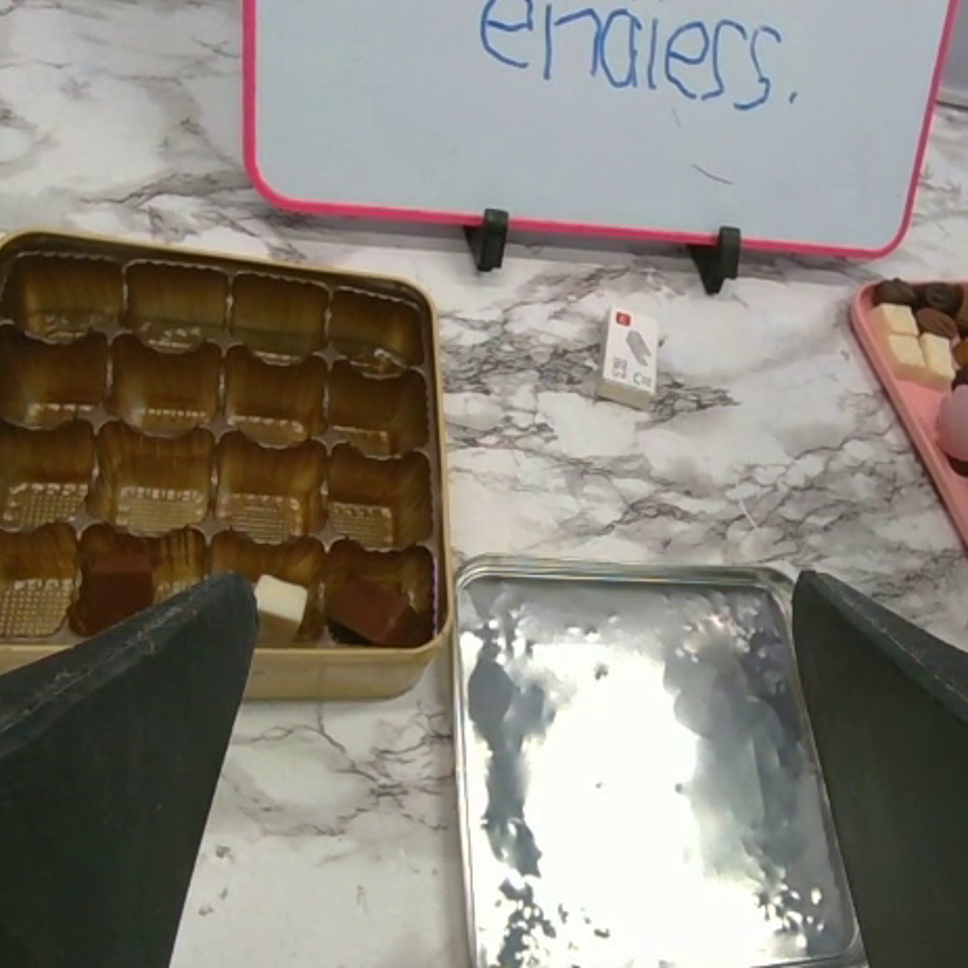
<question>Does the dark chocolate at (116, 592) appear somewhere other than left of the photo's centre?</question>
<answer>No</answer>
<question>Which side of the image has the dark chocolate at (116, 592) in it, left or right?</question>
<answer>Left</answer>
